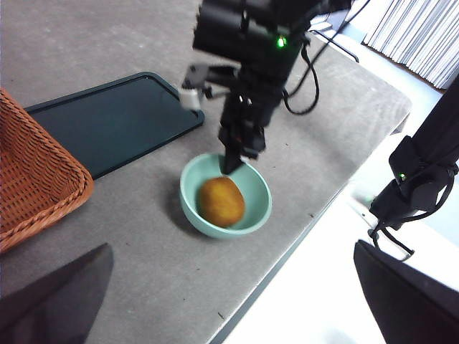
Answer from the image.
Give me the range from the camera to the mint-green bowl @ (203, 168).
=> 17.5in.
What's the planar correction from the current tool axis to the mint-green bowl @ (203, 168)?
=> Left: 1.7in, down: 3.1in.
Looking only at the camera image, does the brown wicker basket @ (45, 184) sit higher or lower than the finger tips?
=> Higher.
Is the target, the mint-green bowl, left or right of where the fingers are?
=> Left.
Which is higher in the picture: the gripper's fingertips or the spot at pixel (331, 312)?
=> The gripper's fingertips.
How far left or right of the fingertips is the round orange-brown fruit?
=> Left: 0.7in.
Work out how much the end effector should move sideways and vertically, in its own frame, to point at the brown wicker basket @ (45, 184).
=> Left: 9.2in, down: 3.3in.
